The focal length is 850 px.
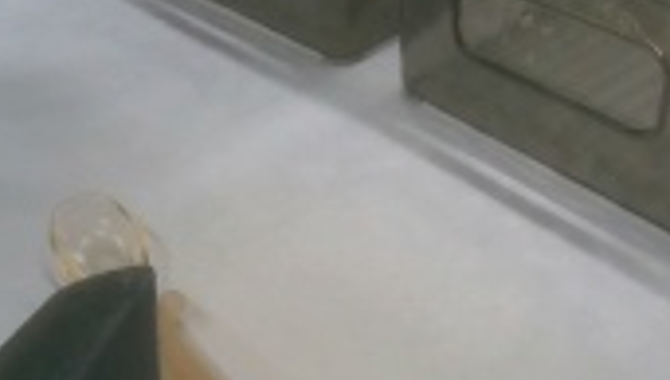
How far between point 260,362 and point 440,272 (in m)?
0.064

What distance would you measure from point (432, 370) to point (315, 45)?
7.18 inches

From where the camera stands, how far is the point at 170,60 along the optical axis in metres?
0.382

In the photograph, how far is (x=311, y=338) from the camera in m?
0.248

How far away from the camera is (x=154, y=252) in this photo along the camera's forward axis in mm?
281

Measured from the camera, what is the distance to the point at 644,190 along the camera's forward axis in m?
0.269

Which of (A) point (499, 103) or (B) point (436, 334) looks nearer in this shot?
(B) point (436, 334)

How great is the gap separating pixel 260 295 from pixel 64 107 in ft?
0.481

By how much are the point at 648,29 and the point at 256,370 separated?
146mm

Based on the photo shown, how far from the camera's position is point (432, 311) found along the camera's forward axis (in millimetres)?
253

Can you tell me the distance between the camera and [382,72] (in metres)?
0.362

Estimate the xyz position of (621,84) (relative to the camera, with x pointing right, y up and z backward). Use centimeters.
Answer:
(9.0, 3.3, -27.1)

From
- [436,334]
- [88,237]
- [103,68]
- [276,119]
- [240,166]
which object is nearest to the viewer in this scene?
[436,334]

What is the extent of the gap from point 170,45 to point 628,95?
8.33 inches

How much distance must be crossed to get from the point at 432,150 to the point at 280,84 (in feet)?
0.259

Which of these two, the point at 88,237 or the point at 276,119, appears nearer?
the point at 88,237

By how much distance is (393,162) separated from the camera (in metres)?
0.313

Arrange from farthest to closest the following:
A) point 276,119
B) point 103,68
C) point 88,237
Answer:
point 103,68
point 276,119
point 88,237

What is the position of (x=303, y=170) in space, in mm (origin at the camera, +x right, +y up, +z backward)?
(-11, 7, -313)

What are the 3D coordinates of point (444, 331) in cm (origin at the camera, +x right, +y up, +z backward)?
(3.2, -4.2, -24.7)

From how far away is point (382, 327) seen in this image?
0.250 meters

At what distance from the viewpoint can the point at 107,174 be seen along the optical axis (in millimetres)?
320
